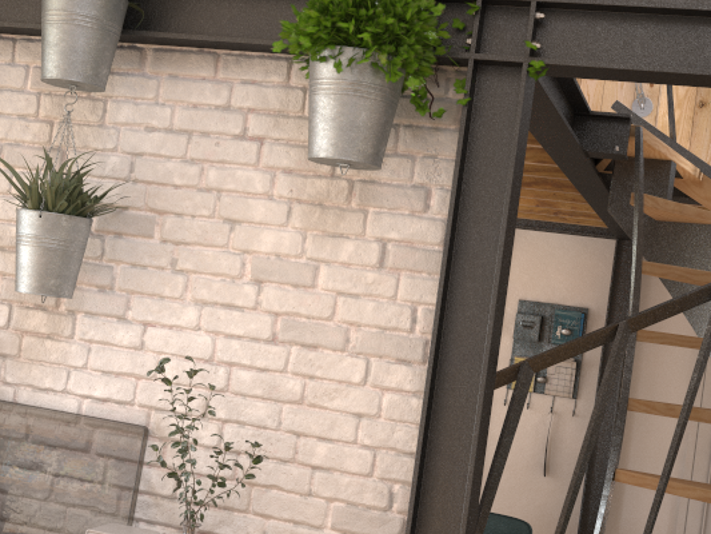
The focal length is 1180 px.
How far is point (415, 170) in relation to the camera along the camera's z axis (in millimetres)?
2850

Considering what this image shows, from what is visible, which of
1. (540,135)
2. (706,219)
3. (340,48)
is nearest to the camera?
(340,48)

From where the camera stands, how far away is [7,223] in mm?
3162

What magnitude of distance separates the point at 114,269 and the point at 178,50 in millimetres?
590

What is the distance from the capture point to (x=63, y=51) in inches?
112

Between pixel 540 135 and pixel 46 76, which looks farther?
pixel 540 135

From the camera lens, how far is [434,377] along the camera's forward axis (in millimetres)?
2740

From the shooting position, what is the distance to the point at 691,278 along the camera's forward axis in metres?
4.01

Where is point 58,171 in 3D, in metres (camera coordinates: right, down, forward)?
(-0.75, -0.24, 2.97)

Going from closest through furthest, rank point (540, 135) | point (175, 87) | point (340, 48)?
1. point (340, 48)
2. point (175, 87)
3. point (540, 135)

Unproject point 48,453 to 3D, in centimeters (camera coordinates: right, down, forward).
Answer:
(-80, 48, 306)

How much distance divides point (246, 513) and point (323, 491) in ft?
0.69

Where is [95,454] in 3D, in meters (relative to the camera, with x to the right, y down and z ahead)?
(-0.67, 0.48, 3.02)

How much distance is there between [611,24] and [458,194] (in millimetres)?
516

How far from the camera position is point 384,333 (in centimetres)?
284

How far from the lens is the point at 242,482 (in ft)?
9.59

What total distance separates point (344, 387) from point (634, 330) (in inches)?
28.1

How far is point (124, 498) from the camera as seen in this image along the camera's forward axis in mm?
2983

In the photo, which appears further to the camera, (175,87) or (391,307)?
(175,87)

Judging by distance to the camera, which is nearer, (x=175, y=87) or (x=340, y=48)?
(x=340, y=48)

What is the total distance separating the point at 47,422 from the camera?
3.07m

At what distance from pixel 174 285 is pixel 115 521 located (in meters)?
0.62

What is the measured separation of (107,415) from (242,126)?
0.82 meters
